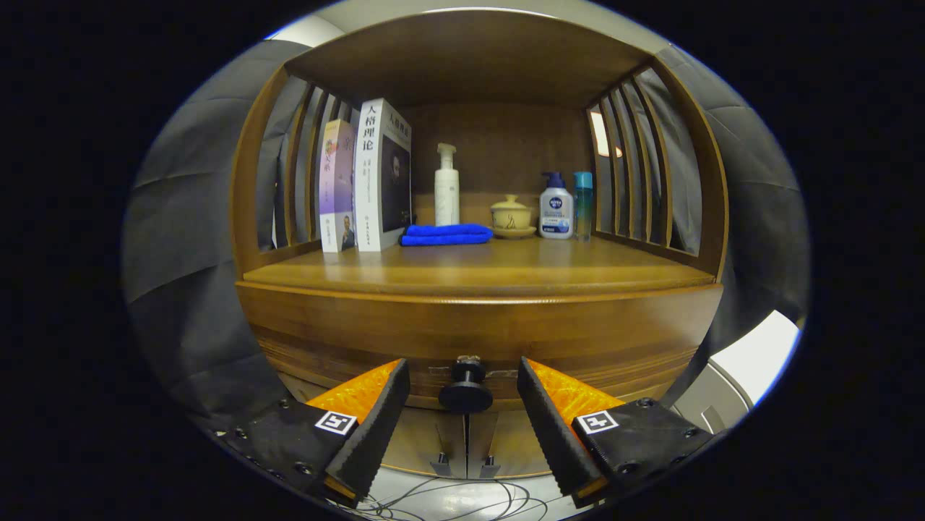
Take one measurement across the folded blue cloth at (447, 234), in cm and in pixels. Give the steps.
Real span ≈ 13.5 cm
Edge pixels: (401, 236), (492, 233)
Span in pixels = sqrt((492 - 401)^2 + (236 - 233)^2) = 91 px
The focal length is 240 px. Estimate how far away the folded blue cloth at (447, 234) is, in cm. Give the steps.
Distance = focal length * real span / span in pixels = 240 * 13.5 / 91 = 35.6 cm
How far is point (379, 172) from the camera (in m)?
0.285
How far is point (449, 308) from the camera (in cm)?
15.7
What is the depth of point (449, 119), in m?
0.435
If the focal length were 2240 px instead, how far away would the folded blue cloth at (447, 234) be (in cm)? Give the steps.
Distance = focal length * real span / span in pixels = 2240 * 13.5 / 91 = 332.3 cm
